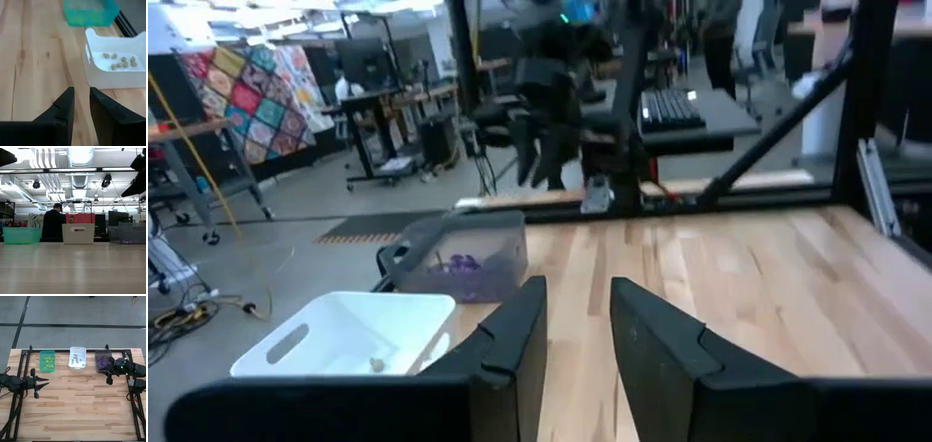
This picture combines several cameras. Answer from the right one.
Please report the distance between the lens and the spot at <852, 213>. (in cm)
Around 61.7 cm
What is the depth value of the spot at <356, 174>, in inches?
Around 181.6 in
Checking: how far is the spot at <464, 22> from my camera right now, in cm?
Around 106.6 cm
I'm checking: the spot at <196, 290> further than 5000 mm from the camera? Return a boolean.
False
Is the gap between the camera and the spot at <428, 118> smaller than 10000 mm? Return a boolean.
True
